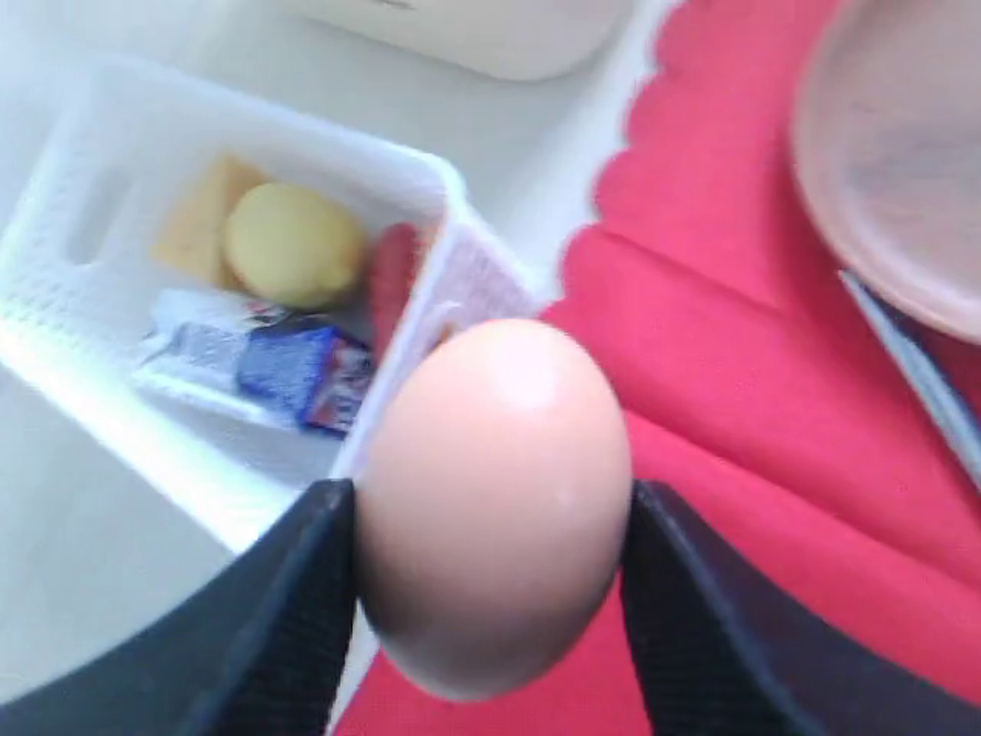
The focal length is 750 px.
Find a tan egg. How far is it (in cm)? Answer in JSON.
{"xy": [494, 500], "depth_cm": 9.9}
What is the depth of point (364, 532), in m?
0.11
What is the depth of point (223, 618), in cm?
7.7
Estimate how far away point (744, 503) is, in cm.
26.1
